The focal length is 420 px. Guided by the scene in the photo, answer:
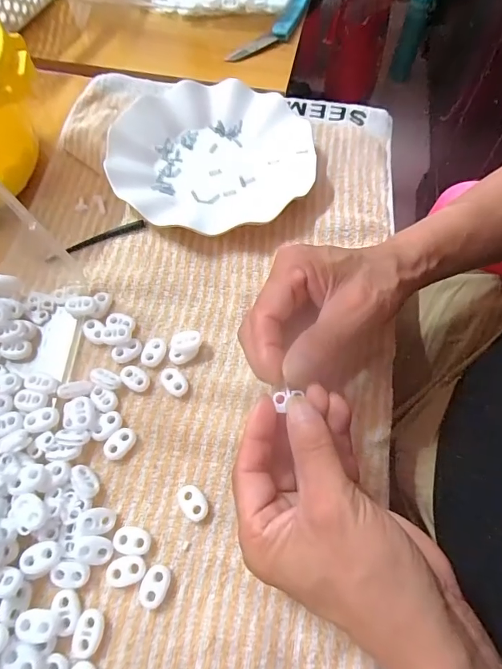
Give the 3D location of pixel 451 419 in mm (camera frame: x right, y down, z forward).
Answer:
(158, 67, 328)

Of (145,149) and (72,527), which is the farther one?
(145,149)

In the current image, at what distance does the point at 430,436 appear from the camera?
1.062ft

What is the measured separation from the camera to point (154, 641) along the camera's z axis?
0.772 feet

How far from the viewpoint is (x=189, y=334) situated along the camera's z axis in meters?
0.307

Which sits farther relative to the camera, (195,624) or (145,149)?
(145,149)

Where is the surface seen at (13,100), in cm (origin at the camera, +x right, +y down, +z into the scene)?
(-17.2, -17.0, 30.2)

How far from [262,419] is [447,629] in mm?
122

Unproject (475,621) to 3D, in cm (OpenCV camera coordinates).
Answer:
(10.5, 13.5, 19.5)

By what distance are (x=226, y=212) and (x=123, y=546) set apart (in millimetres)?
262

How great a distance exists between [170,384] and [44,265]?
14.7cm

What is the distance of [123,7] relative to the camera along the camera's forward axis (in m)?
0.506

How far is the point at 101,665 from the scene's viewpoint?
0.749 feet

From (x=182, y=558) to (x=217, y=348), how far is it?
0.141 metres

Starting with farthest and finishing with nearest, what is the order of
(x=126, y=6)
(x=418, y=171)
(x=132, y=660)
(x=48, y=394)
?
(x=418, y=171) > (x=126, y=6) > (x=48, y=394) > (x=132, y=660)

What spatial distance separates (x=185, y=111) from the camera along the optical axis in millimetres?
410

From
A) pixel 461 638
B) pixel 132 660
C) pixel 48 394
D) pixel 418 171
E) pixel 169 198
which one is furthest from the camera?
pixel 418 171

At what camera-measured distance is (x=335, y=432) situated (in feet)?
0.790

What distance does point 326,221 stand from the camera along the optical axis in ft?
1.197

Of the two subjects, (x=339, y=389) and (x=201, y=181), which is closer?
(x=339, y=389)

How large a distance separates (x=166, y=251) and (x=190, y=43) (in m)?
0.321

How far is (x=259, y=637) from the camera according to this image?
23.4 cm

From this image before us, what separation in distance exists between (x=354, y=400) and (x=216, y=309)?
12.5 centimetres
